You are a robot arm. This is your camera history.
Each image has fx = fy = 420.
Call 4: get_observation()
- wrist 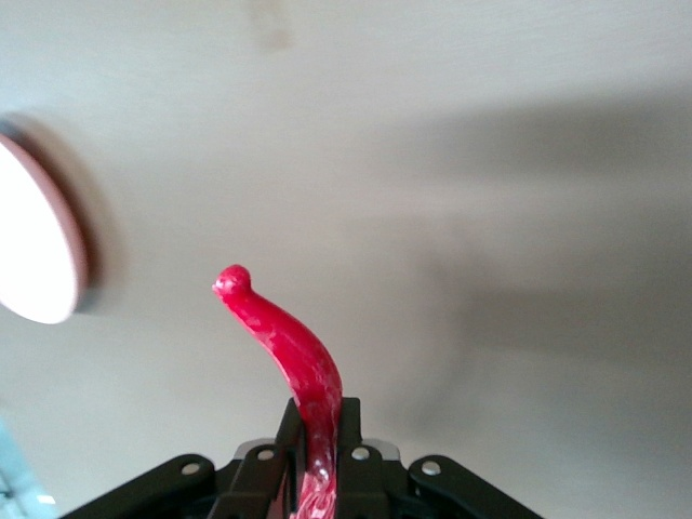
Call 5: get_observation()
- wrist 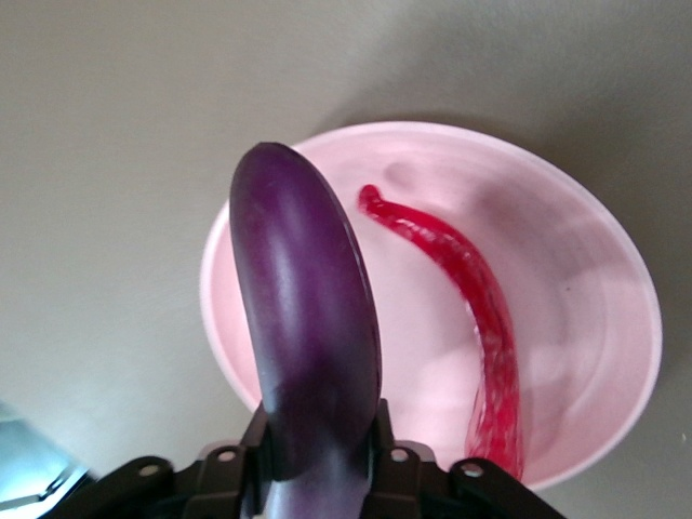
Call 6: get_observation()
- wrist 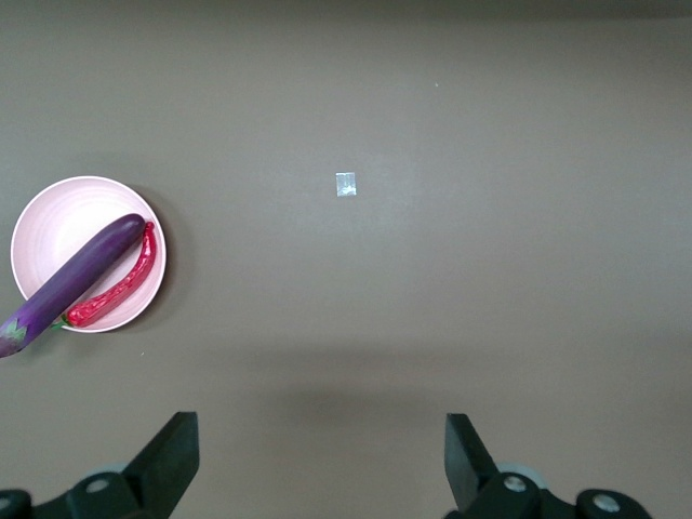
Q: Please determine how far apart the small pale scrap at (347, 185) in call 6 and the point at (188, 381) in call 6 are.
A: Close to 331 mm.
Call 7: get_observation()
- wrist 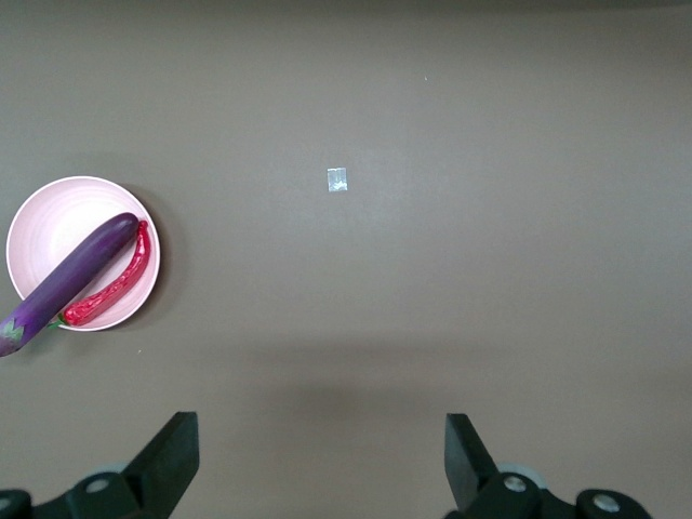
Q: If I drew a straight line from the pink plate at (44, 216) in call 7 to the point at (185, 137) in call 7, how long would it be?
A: They're about 210 mm apart.
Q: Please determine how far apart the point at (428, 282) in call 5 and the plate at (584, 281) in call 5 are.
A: I get 62 mm.
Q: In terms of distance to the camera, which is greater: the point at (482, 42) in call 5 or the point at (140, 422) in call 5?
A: That's the point at (140, 422) in call 5.
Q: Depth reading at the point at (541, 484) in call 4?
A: Maybe 262 mm.
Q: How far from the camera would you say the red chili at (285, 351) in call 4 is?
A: Close to 138 mm.
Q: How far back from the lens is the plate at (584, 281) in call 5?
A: 163 mm.
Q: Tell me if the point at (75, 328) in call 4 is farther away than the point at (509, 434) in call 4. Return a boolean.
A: True
